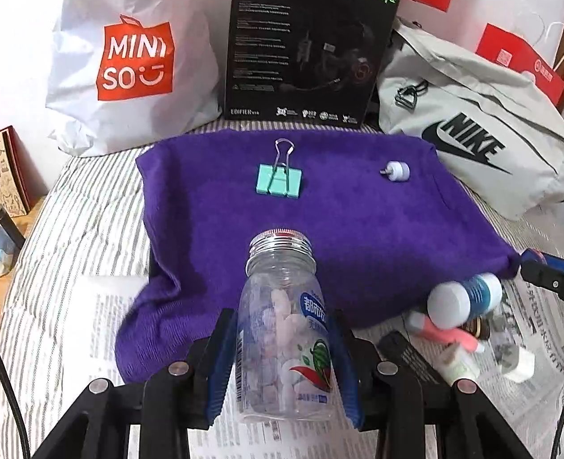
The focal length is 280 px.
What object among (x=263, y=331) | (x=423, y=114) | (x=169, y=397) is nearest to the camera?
(x=169, y=397)

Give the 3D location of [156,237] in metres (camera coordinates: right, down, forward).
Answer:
(-0.089, 0.005, 0.182)

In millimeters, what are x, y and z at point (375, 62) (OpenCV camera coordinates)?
(128, -234, 314)

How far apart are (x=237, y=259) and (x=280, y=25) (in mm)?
281

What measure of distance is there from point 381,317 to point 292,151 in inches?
7.88

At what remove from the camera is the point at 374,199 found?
28.5 cm

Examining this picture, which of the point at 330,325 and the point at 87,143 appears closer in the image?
the point at 330,325

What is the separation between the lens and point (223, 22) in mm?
268

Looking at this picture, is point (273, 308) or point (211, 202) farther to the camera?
point (211, 202)

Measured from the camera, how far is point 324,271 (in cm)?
21.7

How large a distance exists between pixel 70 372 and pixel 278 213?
224 mm

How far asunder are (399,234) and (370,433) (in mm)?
185

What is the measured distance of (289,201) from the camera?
0.868 feet

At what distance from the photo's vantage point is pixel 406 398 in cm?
5.8

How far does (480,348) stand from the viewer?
178mm

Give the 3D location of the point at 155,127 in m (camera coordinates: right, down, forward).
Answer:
(-0.150, -0.123, 0.288)

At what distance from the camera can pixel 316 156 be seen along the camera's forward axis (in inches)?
12.20

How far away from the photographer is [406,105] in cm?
33.9

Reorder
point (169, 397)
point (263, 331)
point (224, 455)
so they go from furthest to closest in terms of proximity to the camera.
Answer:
point (224, 455) > point (263, 331) > point (169, 397)

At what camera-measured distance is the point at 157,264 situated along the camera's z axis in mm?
170

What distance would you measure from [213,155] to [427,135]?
11.64 inches

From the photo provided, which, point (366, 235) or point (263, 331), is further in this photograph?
point (366, 235)

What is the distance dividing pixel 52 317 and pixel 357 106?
449 mm
